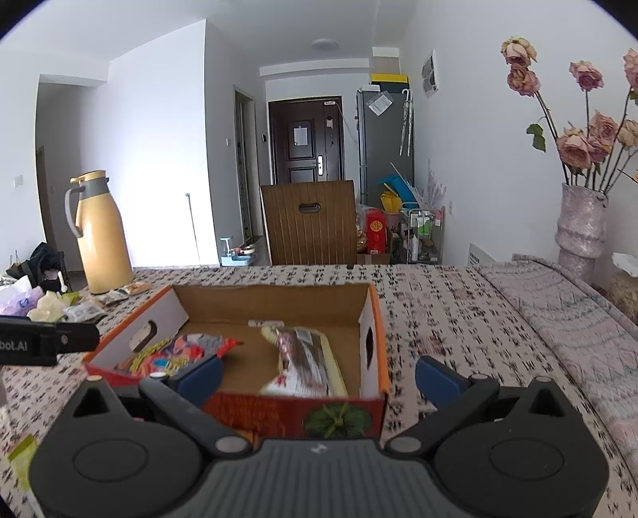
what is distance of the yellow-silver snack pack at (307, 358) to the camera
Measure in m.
0.31 m
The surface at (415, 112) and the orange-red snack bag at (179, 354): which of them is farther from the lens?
the surface at (415, 112)
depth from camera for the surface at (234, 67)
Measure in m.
2.75 m
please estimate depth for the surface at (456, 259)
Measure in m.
1.69 m
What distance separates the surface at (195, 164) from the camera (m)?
2.49 m
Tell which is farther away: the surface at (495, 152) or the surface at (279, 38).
the surface at (279, 38)
